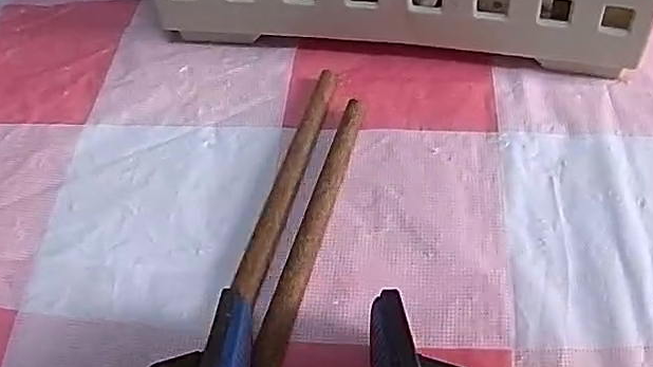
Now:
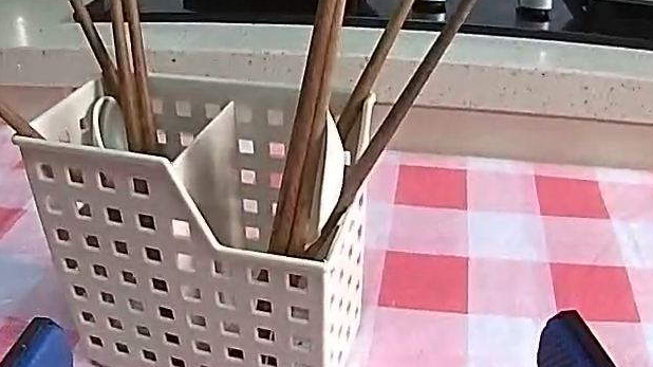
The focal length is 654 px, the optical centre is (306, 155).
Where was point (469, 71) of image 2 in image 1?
out of view
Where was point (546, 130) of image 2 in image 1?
out of view
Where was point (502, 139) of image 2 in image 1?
out of view
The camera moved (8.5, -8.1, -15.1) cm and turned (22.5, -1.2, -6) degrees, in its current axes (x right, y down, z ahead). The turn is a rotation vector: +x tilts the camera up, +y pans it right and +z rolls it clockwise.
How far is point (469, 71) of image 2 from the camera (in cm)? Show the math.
Match in image 1: out of view, so can't triangulate
Depth ≈ 49.2 cm
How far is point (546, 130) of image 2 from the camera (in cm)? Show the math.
Match in image 1: out of view, so can't triangulate
Depth ≈ 51.7 cm
